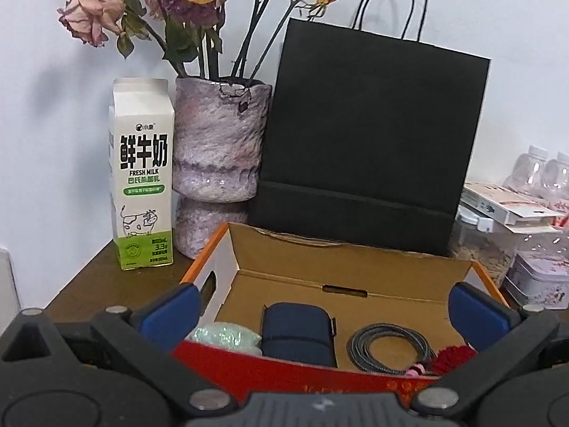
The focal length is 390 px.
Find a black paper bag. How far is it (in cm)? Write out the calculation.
Location: (372, 125)
Endpoints: (349, 242), (389, 37)
Span in the image = √((389 - 349)² + (242 - 37)²) = 209 px
Real span ≈ 25.9 cm
Distance from the camera = focal length × real span / span in the image = 390 × 25.9 / 209 = 48.3 cm
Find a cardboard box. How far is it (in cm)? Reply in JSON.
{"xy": [247, 269], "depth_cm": 49.2}
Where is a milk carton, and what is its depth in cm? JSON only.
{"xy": [143, 109], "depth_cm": 40.4}
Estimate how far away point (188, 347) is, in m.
0.259
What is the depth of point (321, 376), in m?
0.262
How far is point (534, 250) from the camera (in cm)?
56.9
